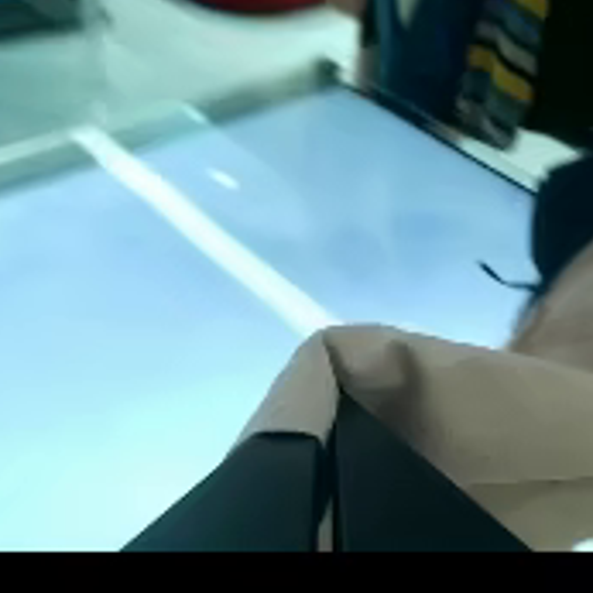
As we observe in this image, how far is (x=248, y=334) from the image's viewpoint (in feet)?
2.890

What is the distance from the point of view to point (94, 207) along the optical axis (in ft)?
3.416

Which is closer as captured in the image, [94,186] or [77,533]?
[77,533]

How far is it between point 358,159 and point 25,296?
0.509 metres

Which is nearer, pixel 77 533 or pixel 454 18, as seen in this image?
pixel 77 533

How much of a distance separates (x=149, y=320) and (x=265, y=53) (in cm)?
70.8

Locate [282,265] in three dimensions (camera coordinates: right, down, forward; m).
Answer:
(-0.016, -0.037, 0.975)

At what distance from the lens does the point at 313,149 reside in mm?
1187

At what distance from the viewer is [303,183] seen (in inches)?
43.98

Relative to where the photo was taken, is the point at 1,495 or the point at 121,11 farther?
the point at 121,11

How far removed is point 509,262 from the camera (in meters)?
1.010

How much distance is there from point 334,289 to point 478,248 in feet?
0.677

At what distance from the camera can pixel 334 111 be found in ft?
4.195

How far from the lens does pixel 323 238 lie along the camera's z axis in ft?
3.356

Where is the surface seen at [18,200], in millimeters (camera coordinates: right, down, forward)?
(-351, -122, 1041)

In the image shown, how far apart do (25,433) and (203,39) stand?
911mm

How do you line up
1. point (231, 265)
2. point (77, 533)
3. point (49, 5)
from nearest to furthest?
1. point (77, 533)
2. point (231, 265)
3. point (49, 5)

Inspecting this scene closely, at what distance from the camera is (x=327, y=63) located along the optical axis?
1.408 meters

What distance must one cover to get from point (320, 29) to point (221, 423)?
970 mm

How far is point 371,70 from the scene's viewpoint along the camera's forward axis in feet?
4.278

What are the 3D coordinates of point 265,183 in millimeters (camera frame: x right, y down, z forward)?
(-42, -153, 1111)

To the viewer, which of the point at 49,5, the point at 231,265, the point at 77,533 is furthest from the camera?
the point at 49,5

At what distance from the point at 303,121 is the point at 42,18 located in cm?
55.5
